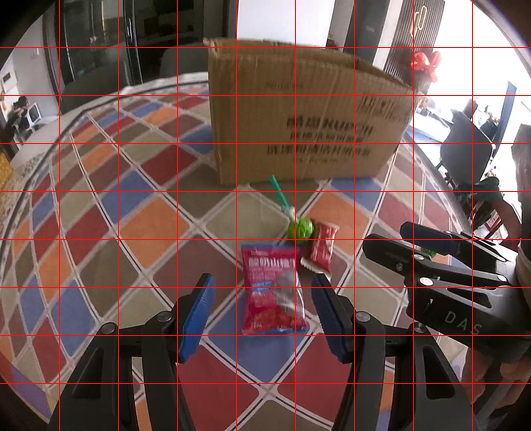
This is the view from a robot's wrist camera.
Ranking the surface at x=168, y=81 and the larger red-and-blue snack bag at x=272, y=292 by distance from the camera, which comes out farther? surface at x=168, y=81
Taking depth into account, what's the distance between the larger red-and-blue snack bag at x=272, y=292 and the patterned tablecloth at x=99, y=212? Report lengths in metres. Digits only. 0.235
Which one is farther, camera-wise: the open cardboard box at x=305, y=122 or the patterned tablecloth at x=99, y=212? patterned tablecloth
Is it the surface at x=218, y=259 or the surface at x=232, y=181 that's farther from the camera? surface at x=232, y=181
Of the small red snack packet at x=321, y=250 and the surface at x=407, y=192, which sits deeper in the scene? surface at x=407, y=192
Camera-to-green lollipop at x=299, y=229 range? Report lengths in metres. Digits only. 0.188
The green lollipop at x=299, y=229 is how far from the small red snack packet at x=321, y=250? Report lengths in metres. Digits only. 0.027
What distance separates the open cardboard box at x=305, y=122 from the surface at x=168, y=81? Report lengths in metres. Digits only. 0.567
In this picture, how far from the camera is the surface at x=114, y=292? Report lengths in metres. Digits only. 0.156
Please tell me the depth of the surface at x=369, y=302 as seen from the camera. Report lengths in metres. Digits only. 0.174
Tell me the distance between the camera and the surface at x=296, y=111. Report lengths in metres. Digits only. 0.160
